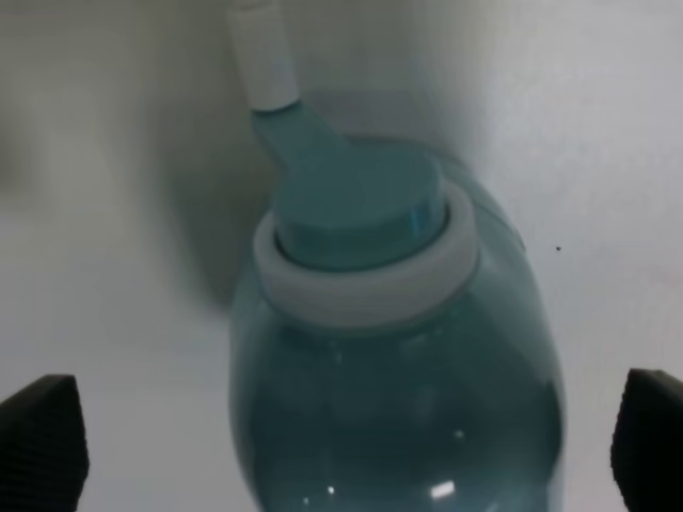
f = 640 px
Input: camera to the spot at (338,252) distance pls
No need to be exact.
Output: It's 0.09 meters away.
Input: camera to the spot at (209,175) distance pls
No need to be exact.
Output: It's 0.15 meters away.
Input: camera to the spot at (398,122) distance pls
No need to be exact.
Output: It's 0.14 meters away.
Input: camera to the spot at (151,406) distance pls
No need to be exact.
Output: It's 0.19 meters away.
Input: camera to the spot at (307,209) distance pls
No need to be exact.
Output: It's 0.09 meters away.
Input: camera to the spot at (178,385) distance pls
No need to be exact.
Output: It's 0.19 meters away.
